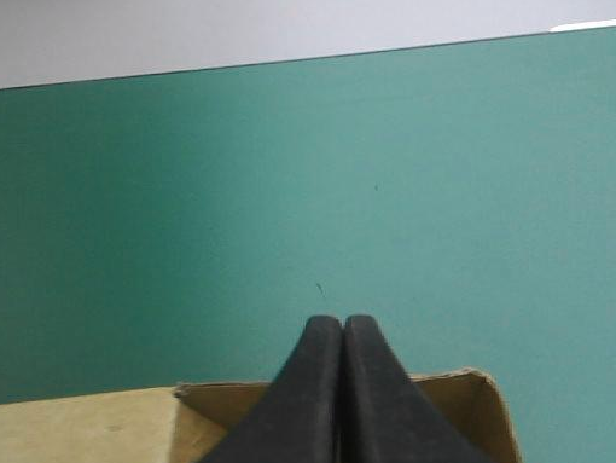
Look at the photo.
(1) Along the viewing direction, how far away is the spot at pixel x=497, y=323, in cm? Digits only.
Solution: 38.8
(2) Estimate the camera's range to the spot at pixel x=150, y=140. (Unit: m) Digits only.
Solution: 0.495
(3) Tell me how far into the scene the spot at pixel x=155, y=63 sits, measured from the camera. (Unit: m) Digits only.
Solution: 0.536
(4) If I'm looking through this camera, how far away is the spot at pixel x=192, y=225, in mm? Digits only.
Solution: 452
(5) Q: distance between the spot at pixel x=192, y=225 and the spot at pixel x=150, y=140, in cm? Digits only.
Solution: 9.3
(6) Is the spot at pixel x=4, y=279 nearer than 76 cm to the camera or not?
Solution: yep
